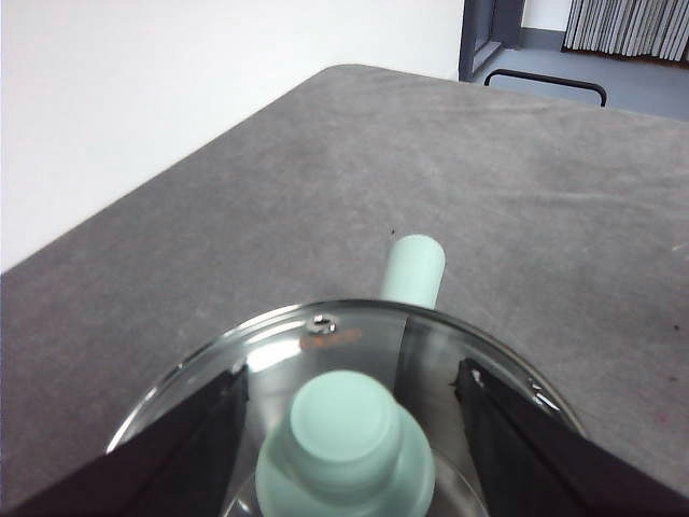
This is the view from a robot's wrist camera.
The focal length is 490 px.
Operator: From the camera, how far is the green knob at (345,431)?
Robot: 12.3cm
Operator: What's the distance to the spot at pixel (493,358) from the camera position?
Robot: 19.0cm
Operator: What depth would a depth sensor at the camera report for the spot at pixel (296,316)?
Robot: 21.2cm
Operator: Depth of the spot at pixel (373,494) from the viewer?
Robot: 12.5cm
